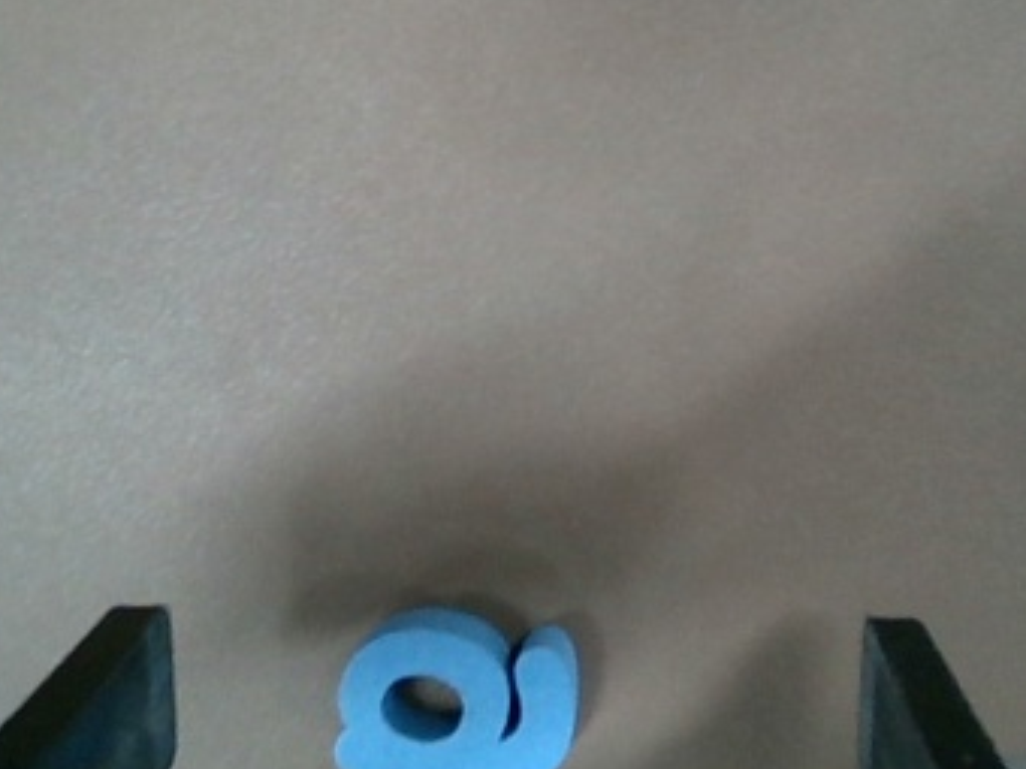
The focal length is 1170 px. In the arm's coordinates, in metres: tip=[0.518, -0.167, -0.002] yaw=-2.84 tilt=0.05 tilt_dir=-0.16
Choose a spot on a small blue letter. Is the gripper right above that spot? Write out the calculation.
Small blue letter: pixel (457, 704)
Where the gripper would land: (518, 672)
Error right in the image ≈ -0.009 m
Error up in the image ≈ -0.007 m
Image right, in the arm's axes = (cos(yaw), sin(yaw)) = (cos(-2.84), sin(-2.84)) = (-0.955, -0.297)
Image up, in the arm's axes = (-sin(yaw), cos(yaw)) = (0.297, -0.955)
Move = error right × image right + error up × image up = -0.009 × (-0.955, -0.297) + (-0.007) × (0.297, -0.955) = (0.007, 0.009) m
Goal = tip + move = (0.518, -0.167) + (0.007, 0.009) = (0.525, -0.158) m
Length of the move = √(0.007² + 0.009²) = 0.011 m
Lined up (within 0.02 m)? 0.011 < 0.02, so yes
